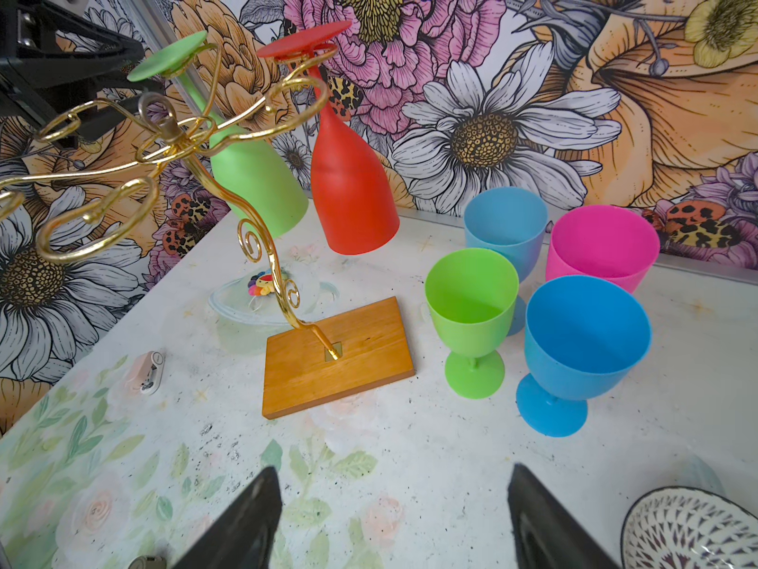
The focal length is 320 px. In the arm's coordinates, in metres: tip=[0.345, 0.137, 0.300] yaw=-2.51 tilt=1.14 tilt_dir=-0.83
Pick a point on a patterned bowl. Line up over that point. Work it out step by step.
Patterned bowl: at (706, 532)
Going straight down, the gripper lands at: (457, 541)
Gap right in the picture ≈ 0.207 m
Gap up in the picture ≈ 0.000 m
Picture right, in the arm's axes = (cos(yaw), sin(yaw)) = (cos(-2.51), sin(-2.51)) = (-0.807, -0.590)
Picture up, in the arm's axes = (-sin(yaw), cos(yaw)) = (0.590, -0.807)
Move = gap right × picture right + gap up × picture up = 0.207 × (-0.807, -0.590) + 0.000 × (0.590, -0.807) = (-0.167, -0.122) m
Goal = tip + move = (0.345, 0.137) + (-0.167, -0.122) = (0.178, 0.015) m
Length of the move = √((-0.167)² + (-0.122)²) = 0.207 m
Lined up before moving (within 0.02 m)? 0.207 ≥ 0.02, so no
